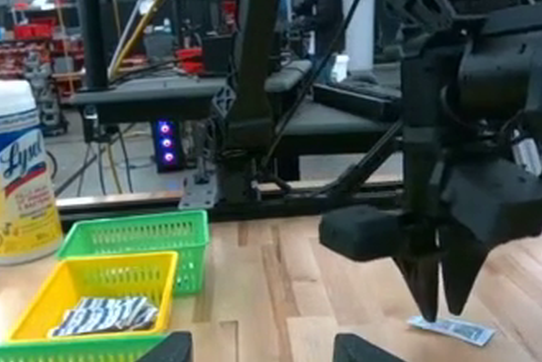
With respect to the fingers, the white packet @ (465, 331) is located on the right.
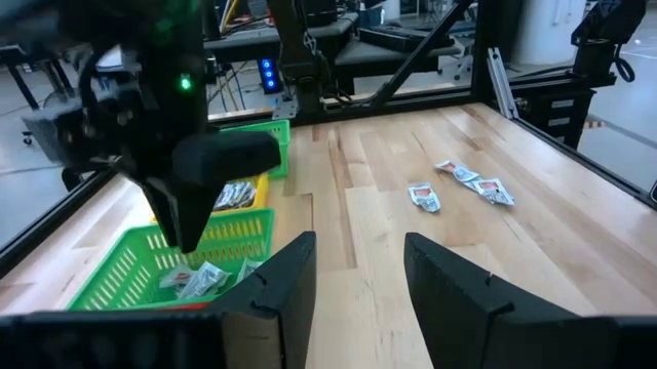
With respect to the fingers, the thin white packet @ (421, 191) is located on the right.
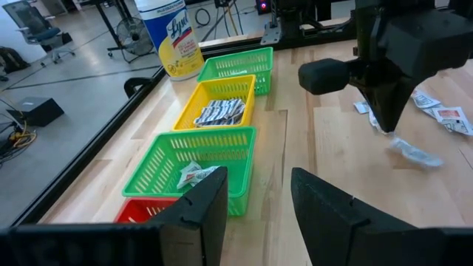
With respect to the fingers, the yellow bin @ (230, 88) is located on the left.
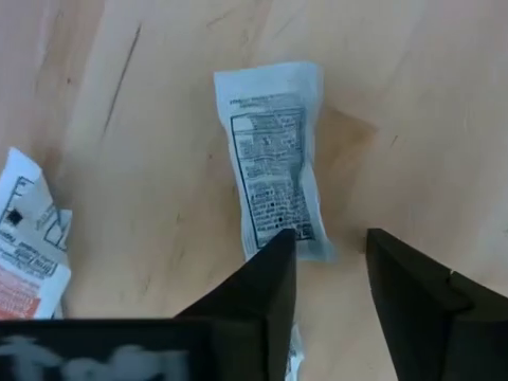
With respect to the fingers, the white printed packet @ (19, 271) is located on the left.
